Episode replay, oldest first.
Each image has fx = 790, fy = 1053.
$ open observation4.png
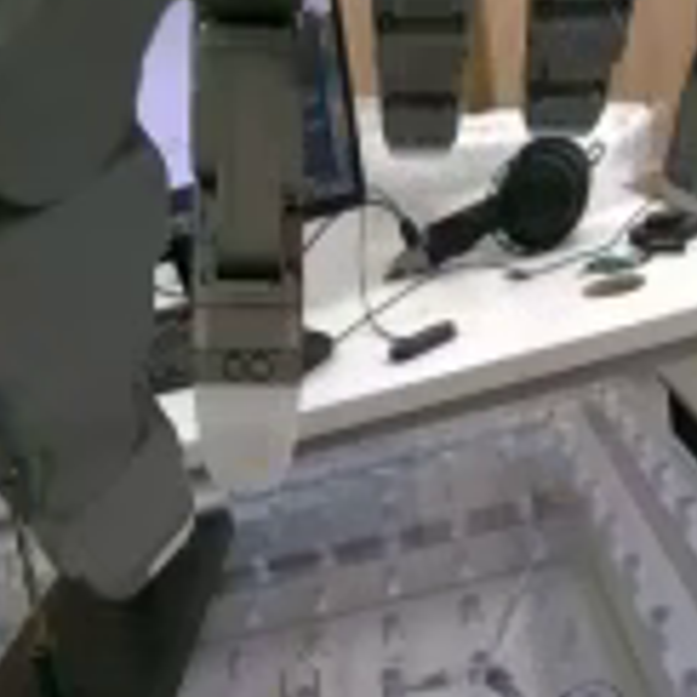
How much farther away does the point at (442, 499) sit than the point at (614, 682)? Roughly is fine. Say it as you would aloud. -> Eleven centimetres
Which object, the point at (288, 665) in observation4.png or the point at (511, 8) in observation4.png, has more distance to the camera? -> The point at (511, 8) in observation4.png
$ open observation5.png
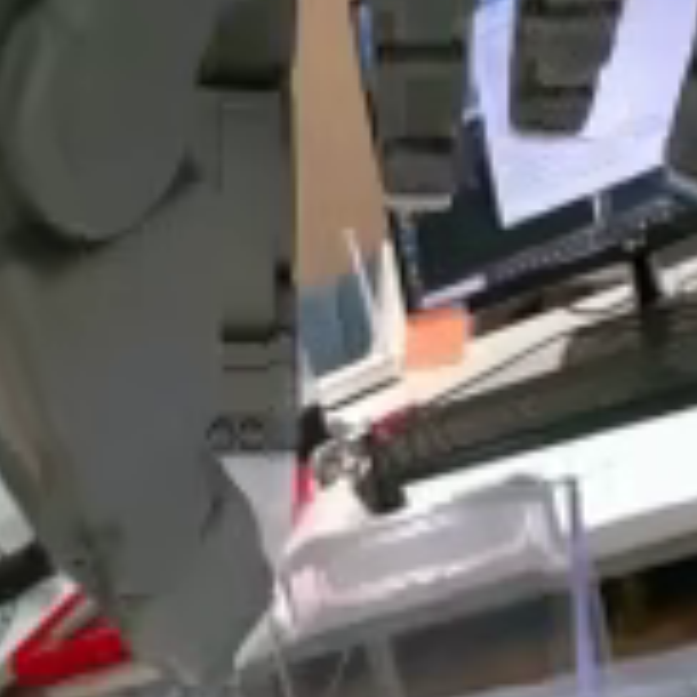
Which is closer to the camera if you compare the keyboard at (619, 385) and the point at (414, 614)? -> The point at (414, 614)
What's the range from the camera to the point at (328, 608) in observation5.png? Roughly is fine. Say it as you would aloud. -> Twenty-four centimetres
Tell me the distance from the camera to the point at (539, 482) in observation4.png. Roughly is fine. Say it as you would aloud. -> Twenty-nine centimetres
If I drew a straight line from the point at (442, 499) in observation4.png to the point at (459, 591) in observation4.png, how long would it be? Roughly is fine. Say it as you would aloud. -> Six centimetres
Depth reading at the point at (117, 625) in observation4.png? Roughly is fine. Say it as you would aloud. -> Twenty-six centimetres
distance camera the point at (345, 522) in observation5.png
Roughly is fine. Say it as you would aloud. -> Seventy centimetres
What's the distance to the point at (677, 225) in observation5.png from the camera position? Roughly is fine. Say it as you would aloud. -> Eighty-one centimetres
